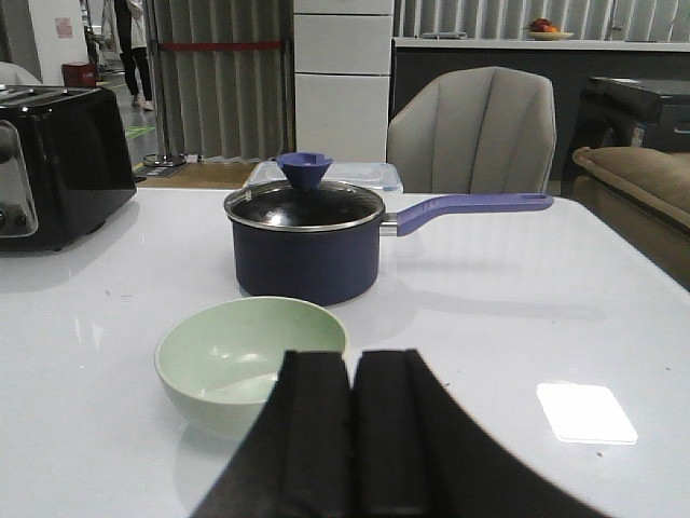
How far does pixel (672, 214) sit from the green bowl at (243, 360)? 1162 mm
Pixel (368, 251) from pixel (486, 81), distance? 1176 mm
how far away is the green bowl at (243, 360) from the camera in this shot 453 mm
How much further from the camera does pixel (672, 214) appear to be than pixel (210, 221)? 460 mm
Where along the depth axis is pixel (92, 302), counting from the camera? 545 mm
